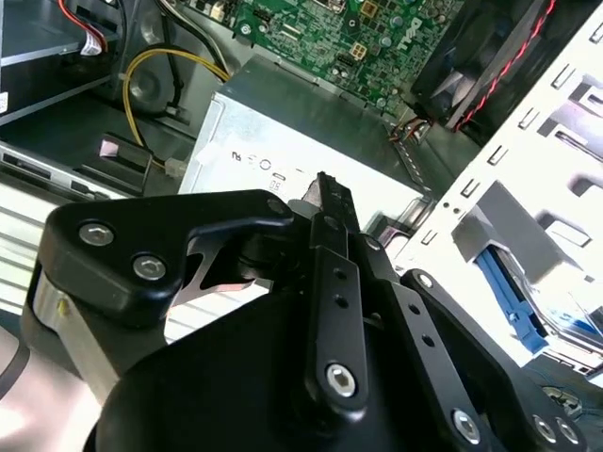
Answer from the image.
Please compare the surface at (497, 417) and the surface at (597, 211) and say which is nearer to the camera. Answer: the surface at (497, 417)
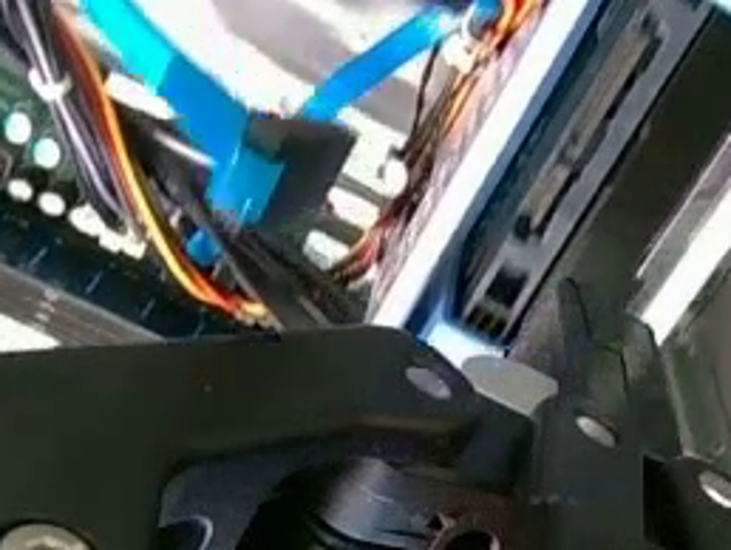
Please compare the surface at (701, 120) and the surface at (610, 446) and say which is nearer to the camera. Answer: the surface at (610, 446)
